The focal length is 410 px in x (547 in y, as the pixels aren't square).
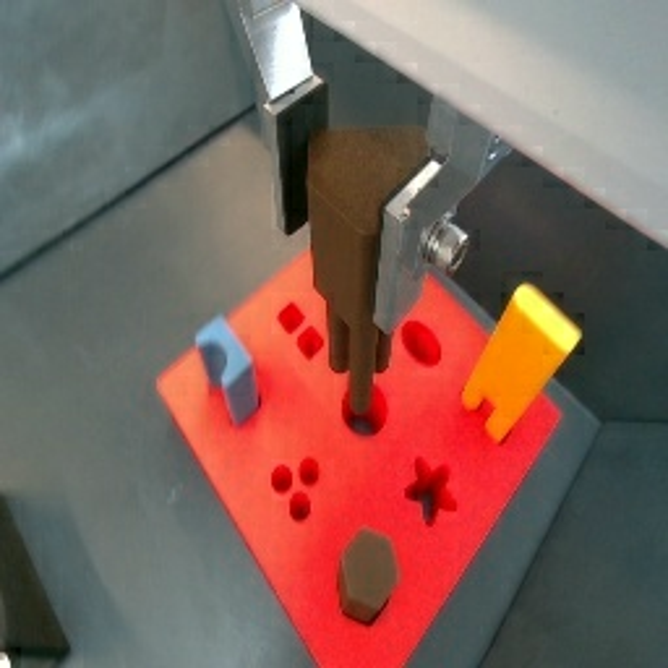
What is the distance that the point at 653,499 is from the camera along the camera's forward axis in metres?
0.297

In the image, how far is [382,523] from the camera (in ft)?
0.930

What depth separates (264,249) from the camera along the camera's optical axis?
44.7 centimetres

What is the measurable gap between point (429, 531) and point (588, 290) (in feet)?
0.677

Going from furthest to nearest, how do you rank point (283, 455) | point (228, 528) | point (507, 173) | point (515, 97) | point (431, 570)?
point (507, 173) > point (228, 528) > point (283, 455) > point (431, 570) > point (515, 97)

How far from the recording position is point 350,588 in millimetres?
219

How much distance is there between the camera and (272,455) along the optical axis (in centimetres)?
30.1

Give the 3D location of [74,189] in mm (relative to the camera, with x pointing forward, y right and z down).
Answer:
(444, -277, -120)

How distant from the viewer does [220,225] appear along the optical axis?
18.08 inches

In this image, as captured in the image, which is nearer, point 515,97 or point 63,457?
point 515,97

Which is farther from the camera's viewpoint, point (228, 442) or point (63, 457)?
point (63, 457)

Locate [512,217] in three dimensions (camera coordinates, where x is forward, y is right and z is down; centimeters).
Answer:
(36.5, 16.8, -7.8)

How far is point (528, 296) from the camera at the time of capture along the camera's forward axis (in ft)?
0.797

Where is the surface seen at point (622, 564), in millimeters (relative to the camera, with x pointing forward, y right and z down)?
(281, 206, 121)

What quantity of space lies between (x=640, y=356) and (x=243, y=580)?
1.133 ft

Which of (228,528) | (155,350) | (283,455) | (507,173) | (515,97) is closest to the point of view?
(515,97)

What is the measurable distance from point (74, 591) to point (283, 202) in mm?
293

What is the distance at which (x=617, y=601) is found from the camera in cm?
26.8

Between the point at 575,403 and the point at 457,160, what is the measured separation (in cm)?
35.3

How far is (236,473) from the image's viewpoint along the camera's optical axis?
0.964 feet

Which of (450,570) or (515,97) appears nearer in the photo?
(515,97)

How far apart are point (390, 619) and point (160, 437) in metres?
0.221

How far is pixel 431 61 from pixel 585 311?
1.111 ft
